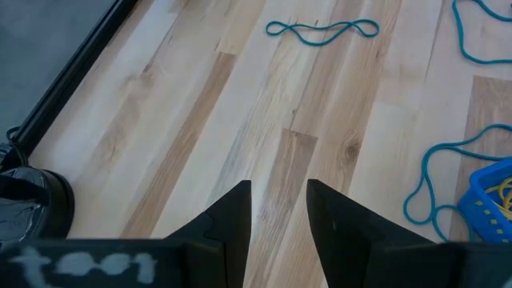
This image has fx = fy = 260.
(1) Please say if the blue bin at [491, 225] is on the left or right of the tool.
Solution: right
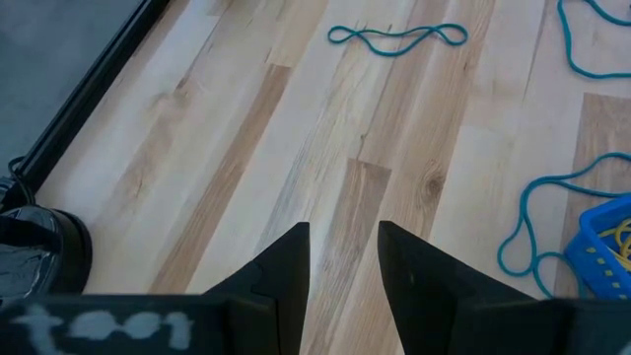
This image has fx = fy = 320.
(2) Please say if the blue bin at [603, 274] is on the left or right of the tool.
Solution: right
